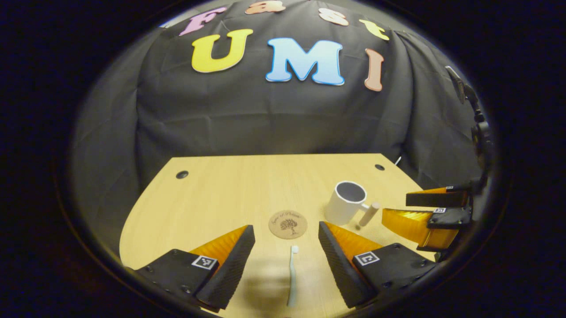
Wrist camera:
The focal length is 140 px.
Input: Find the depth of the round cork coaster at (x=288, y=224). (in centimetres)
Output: It's about 34.2 centimetres away.
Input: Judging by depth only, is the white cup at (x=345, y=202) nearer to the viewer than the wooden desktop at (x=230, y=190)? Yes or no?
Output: Yes.
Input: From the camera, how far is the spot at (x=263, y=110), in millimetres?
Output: The spot at (x=263, y=110) sits about 674 millimetres away.
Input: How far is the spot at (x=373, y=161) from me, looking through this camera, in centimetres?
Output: It's about 69.5 centimetres away.
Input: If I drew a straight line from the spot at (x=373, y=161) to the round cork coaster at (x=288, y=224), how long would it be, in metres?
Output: Approximately 0.647 metres.
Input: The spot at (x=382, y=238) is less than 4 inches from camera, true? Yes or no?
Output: No.
